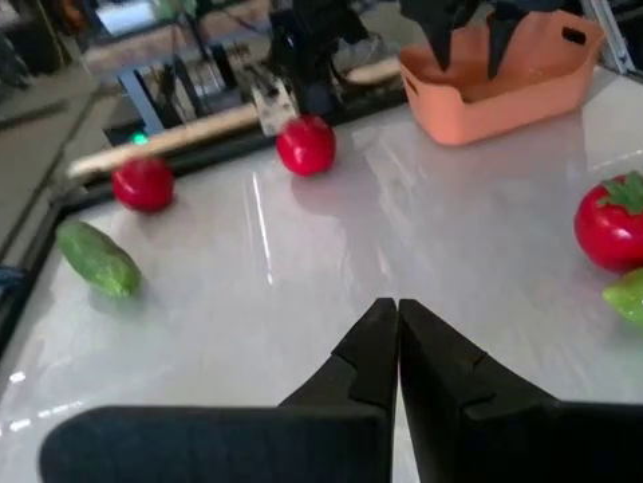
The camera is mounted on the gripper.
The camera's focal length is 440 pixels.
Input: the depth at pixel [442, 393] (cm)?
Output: approximately 6.5 centimetres
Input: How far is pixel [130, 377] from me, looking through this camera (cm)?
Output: approximately 35.1 centimetres
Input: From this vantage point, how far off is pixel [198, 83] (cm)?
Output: approximately 247.3 centimetres
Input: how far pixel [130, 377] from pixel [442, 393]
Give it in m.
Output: approximately 0.341 metres
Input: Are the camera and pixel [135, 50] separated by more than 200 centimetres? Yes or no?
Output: no
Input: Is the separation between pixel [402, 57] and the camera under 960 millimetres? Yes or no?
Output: yes
